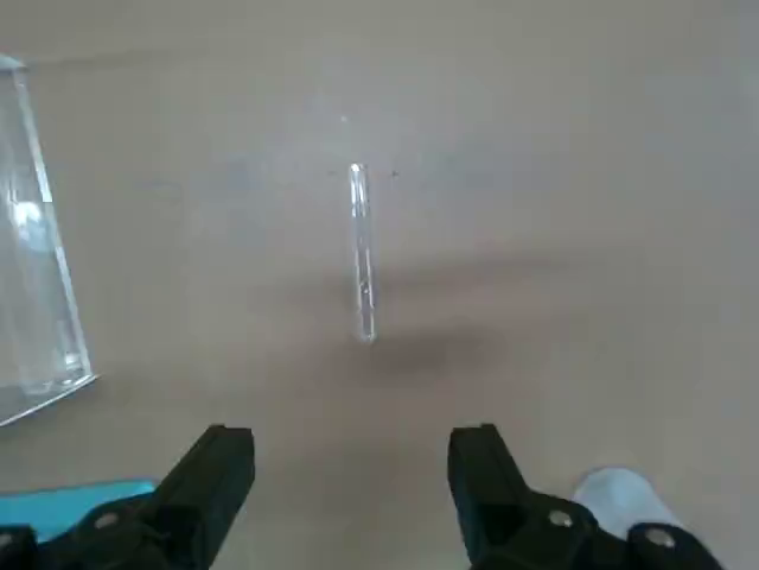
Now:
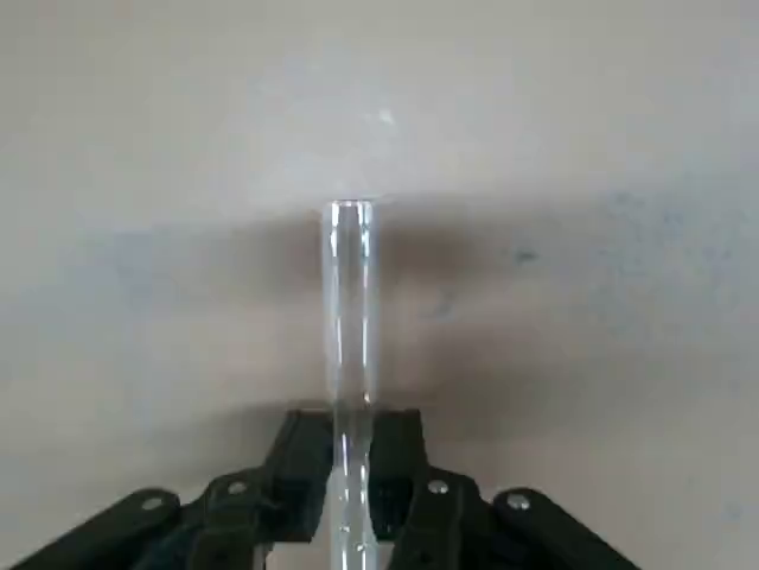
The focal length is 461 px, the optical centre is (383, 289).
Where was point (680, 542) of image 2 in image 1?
[460, 297]
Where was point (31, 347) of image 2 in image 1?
[200, 208]
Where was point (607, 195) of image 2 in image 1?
[424, 152]
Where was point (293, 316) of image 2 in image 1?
[305, 197]
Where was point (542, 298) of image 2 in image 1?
[401, 192]
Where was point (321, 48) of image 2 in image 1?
[318, 95]
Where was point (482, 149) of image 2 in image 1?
[377, 134]
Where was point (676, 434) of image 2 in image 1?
[456, 250]
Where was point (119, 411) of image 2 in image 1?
[233, 236]
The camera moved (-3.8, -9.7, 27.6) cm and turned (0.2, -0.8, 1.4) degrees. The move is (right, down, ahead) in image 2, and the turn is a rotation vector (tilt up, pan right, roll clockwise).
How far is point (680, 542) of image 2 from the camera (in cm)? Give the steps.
Match in image 1: (460, 297)
Lens distortion: small
Corrected for the turn = (460, 297) rotated by (-0.2, 0.8, -1.4) degrees = (467, 297)
Disparity in y = 297 - 542 = -245 px
Pixels from centre = 297 - 289 = 8 px
Depth = (focal length * move down - pixels from centre * move ahead) / disparity = (461 * (-9.7) - 8 * 27.6) / (-245) = (-4471.7 - 220.8) / (-245) = -4692.5 / (-245) = 19.2 cm
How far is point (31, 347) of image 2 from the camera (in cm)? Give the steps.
Match in image 1: (200, 208)
Lens distortion: small
Corrected for the turn = (200, 208) rotated by (-0.2, 0.8, -1.4) degrees = (206, 214)
Disparity in x = 206 - 31 = 175 px
Pixels from centre = 206 - 383 = -177 px
Depth = (focal length * move right - pixels from centre * move ahead) / disparity = (461 * (-3.8) - (-177) * 27.6) / 175 = (-1751.8 - (-4885.2)) / 175 = 3133.4 / 175 = 17.9 cm
